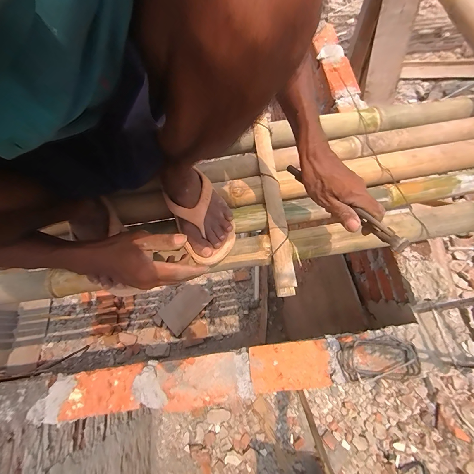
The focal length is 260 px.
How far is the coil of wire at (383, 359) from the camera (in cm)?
48.2
